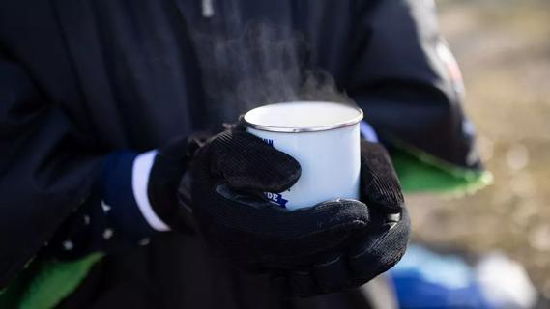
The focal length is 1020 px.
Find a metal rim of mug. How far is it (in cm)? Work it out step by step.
Position in the image: (304, 128)
Edge pixels: (246, 126), (361, 119)
Apparent span = √((361 - 246)² + (126 - 119)²) = 115 px
True span ≈ 8.3 cm
Depth = focal length · true span / apparent span = 1020 · 8.3 / 115 = 73.6 cm
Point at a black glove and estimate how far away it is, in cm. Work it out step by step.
Position in the image: (300, 231)
Edge pixels: (191, 186), (404, 248)
Apparent span = √((404 - 191)² + (248 - 186)²) = 222 px
True span ≈ 16.5 cm
Depth = focal length · true span / apparent span = 1020 · 16.5 / 222 = 75.8 cm
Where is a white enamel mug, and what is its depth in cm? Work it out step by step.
Position in the image: (312, 148)
Edge pixels: (277, 103), (356, 199)
Apparent span = √((356 - 277)² + (199 - 103)²) = 124 px
True span ≈ 9.1 cm
Depth = focal length · true span / apparent span = 1020 · 9.1 / 124 = 74.9 cm
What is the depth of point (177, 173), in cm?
85.5
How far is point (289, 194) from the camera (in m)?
0.753
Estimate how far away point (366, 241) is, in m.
0.758
